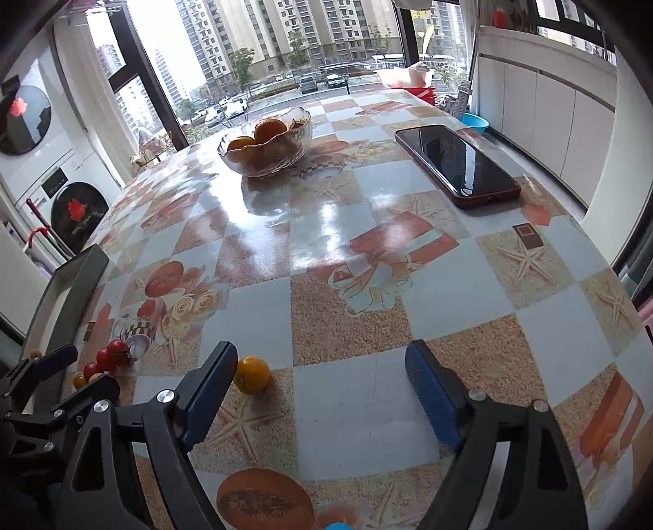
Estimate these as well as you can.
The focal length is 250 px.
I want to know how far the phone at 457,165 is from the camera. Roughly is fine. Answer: 19 centimetres.
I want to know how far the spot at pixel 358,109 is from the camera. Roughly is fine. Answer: 37 centimetres.
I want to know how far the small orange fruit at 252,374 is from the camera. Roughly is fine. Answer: 12 centimetres.
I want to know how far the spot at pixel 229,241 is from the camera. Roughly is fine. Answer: 21 centimetres.
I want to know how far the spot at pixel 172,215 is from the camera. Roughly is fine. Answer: 29 centimetres.
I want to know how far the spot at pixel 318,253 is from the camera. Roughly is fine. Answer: 18 centimetres.
